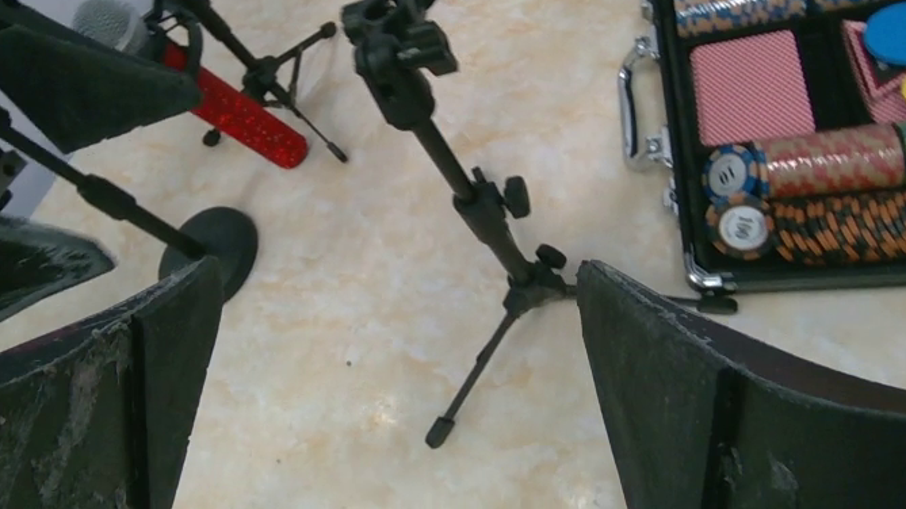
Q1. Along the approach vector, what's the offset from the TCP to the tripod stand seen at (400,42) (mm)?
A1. 97mm

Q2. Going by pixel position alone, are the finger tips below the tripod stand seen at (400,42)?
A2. yes

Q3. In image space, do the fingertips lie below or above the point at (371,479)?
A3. above

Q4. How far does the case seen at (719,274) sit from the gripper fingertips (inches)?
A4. 10.7in

